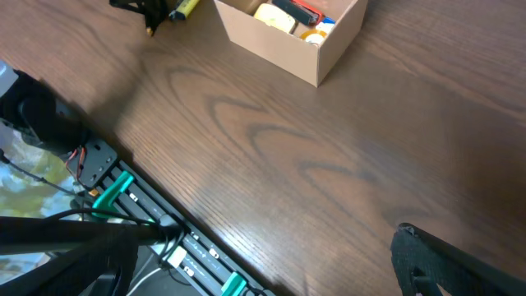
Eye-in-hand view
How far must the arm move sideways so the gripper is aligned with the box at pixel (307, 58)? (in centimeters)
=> right 6.7 cm
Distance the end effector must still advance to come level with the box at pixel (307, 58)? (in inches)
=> 13.4 in
